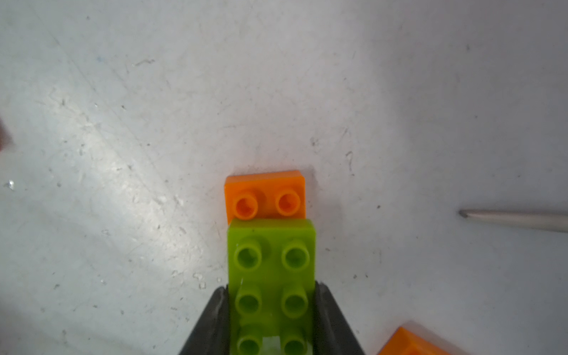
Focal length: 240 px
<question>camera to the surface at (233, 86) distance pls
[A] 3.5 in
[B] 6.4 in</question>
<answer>[A] 3.5 in</answer>
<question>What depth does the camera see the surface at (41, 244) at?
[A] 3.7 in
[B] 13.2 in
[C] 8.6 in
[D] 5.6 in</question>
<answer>[A] 3.7 in</answer>
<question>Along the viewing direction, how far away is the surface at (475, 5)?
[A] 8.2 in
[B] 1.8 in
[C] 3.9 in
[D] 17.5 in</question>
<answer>[C] 3.9 in</answer>
